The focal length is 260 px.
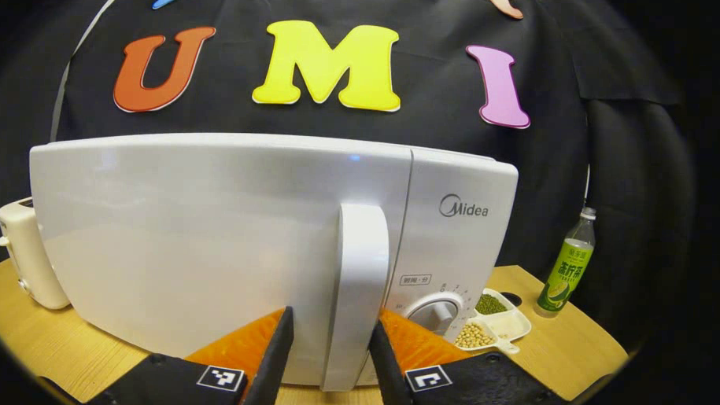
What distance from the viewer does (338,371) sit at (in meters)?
0.129

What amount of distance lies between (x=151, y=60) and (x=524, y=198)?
1092 mm

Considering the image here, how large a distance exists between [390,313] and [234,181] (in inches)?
4.53

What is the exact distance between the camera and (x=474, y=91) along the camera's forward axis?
0.532m

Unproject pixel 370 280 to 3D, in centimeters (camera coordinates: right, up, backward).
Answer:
(0.5, -3.6, -10.0)

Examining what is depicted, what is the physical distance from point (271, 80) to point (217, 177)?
1.627 feet

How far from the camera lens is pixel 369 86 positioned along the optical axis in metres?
0.513

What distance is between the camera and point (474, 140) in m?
0.546

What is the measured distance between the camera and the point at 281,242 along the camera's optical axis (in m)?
0.117

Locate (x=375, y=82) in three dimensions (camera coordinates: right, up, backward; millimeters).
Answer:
(43, 308, -514)

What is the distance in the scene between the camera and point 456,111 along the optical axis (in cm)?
53.4

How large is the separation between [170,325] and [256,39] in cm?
65.6

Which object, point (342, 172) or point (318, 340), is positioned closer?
point (342, 172)

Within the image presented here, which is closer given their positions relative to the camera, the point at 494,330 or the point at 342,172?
the point at 342,172

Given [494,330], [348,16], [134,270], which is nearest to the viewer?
[134,270]

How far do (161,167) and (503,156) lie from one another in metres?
0.666

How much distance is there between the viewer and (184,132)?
454mm

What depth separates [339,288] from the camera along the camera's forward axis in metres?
0.099

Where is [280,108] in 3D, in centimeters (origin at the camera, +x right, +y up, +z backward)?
(-16.9, 23.4, -49.4)

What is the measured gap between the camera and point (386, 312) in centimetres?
12.9

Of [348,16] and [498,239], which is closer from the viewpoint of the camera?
[498,239]

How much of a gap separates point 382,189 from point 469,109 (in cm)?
55.3

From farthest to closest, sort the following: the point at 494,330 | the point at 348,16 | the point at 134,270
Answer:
the point at 348,16 → the point at 494,330 → the point at 134,270
